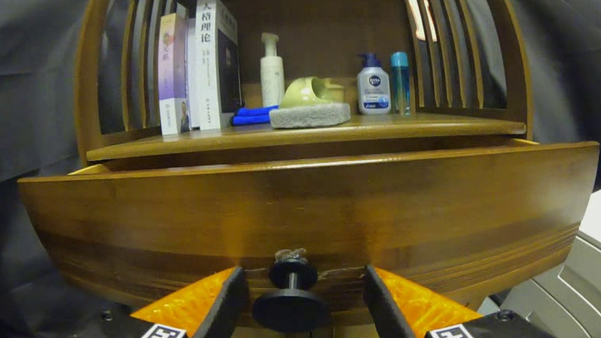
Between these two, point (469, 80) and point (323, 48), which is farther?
point (323, 48)

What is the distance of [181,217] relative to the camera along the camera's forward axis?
0.142 metres

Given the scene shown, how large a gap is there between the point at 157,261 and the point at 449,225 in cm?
19.7

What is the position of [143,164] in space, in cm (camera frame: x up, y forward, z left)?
(0.6, 25.8, 18.0)

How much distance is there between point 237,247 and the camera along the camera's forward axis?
0.145 m

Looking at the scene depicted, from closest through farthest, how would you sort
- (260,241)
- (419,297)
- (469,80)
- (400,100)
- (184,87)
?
(419,297) → (260,241) → (469,80) → (184,87) → (400,100)

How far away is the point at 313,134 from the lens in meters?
0.229

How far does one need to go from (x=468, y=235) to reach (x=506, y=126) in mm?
173

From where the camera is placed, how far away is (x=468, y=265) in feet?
0.479

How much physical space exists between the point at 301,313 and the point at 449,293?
12.0cm

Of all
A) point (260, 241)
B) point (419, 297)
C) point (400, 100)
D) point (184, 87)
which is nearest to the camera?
point (419, 297)

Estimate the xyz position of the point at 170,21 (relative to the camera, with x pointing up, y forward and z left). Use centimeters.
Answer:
(28.1, 32.7, 22.0)

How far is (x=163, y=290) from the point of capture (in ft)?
0.516

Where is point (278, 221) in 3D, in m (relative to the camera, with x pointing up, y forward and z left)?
(-0.033, 0.140, 0.012)

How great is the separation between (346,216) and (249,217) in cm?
5.4

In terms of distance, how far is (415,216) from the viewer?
0.138 metres

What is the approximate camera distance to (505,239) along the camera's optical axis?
0.142 meters

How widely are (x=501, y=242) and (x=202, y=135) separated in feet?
1.011

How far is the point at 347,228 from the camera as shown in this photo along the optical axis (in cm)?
14.0

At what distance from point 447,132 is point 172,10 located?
1.938 feet

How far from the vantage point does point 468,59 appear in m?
0.302

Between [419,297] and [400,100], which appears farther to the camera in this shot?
[400,100]

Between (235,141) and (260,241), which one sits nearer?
(260,241)
